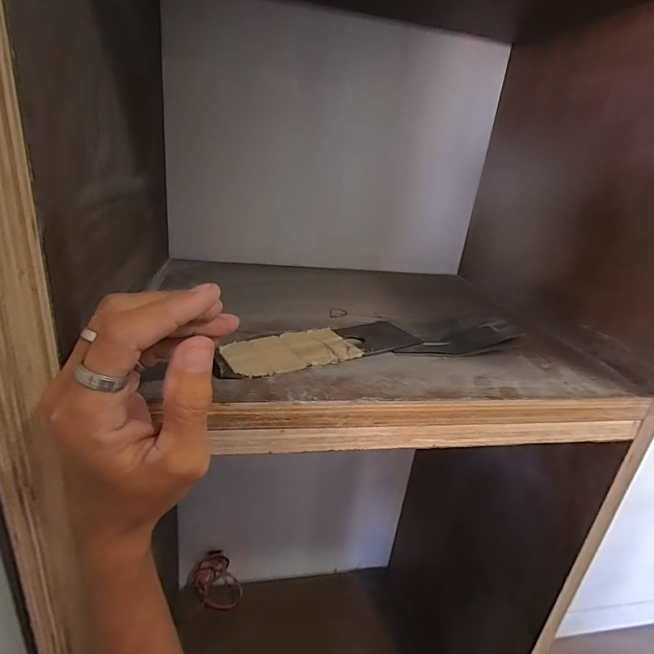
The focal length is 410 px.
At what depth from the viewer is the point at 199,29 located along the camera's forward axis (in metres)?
0.447

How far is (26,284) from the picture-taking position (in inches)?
7.41

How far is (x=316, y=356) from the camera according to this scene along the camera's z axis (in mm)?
307

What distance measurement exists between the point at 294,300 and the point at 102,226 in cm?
19.9

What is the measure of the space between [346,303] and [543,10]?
377 millimetres

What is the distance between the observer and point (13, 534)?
23.9 cm

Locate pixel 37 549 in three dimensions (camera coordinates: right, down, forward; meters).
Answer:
(-0.173, 0.133, 0.248)

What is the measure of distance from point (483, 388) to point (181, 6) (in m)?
0.483

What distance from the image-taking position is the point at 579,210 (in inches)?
15.83

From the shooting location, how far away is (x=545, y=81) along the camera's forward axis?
1.483ft

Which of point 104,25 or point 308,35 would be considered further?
point 308,35

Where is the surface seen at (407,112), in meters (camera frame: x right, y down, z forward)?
(0.100, -0.267, 0.515)

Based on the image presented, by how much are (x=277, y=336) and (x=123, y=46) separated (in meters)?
0.243

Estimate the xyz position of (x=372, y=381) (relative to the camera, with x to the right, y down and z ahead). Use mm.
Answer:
(32, 38, 292)

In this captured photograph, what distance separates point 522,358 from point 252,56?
0.431m

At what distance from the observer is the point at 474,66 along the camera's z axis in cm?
50.3

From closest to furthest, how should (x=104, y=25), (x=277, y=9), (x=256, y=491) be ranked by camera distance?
(x=104, y=25) < (x=277, y=9) < (x=256, y=491)

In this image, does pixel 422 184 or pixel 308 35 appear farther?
pixel 422 184

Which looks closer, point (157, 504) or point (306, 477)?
point (157, 504)

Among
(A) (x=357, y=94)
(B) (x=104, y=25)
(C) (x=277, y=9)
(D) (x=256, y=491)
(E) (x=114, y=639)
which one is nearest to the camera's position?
(E) (x=114, y=639)

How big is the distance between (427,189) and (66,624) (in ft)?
1.844

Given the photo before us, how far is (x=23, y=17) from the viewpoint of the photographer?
165mm

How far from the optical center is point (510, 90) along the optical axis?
50.8cm
